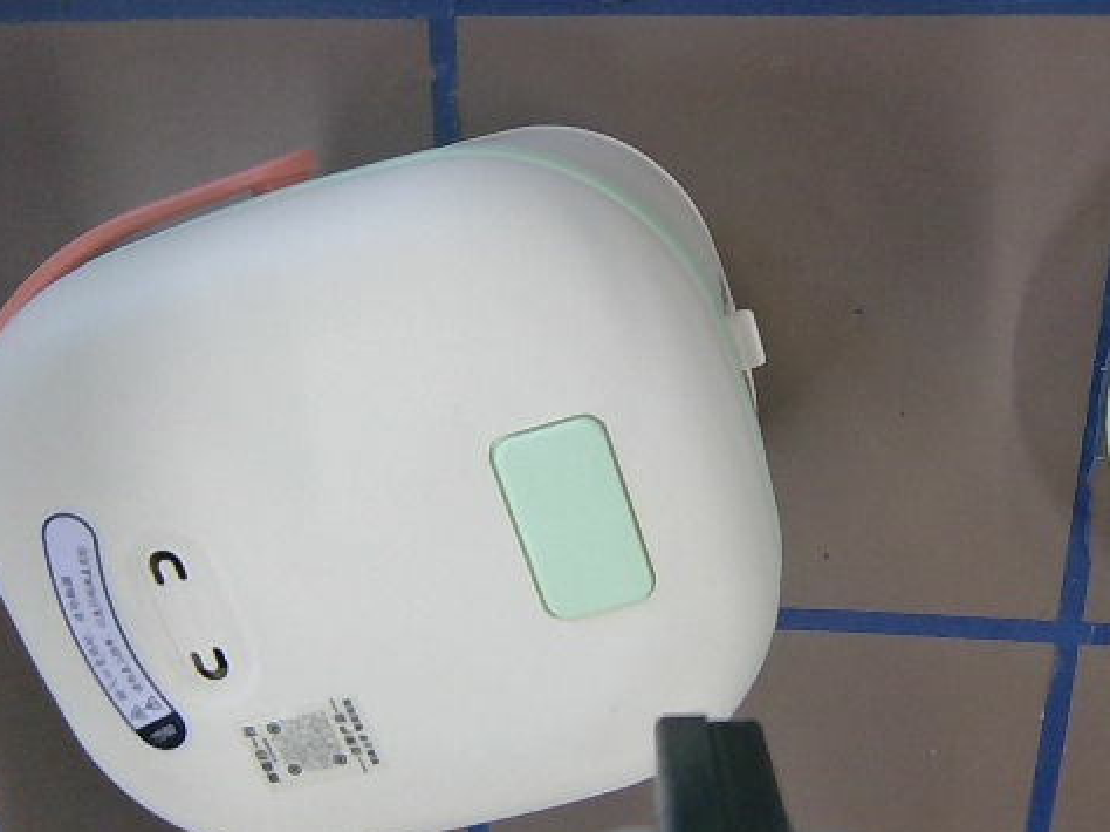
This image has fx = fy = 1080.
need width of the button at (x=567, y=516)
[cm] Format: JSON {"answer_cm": 2.6}
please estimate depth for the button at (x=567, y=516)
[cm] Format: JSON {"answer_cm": 23.3}
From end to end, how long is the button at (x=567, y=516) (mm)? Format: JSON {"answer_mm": 45}
